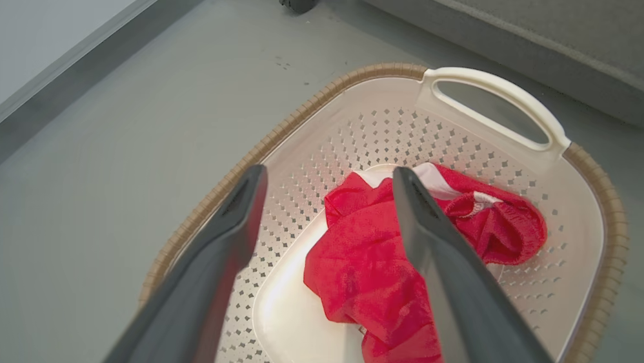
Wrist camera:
Q1. What's the range from the camera to the floor @ (x=100, y=129)?
A1. Approx. 48.9 centimetres

Q2. Compare pixel (x=423, y=20) with pixel (x=290, y=58): which one is closer to the camera?
A2. Pixel (x=423, y=20)

Q3. how far is pixel (x=423, y=20) from the floor @ (x=100, y=129) in real life
A3. Approx. 50.7 centimetres

Q4. delta depth pixel (x=6, y=188) vs pixel (x=292, y=218)?
A4. Approx. 13.5 centimetres

Q5. If I'm looking through this camera, how far away is pixel (x=409, y=82)?
A5. Approx. 26.3 centimetres

Q6. What's the z-distance of pixel (x=143, y=178) from the camera?
A6. Approx. 44.0 centimetres

Q7. Find the distance between pixel (x=8, y=352) and the camera.
A7. Approx. 37.2 centimetres

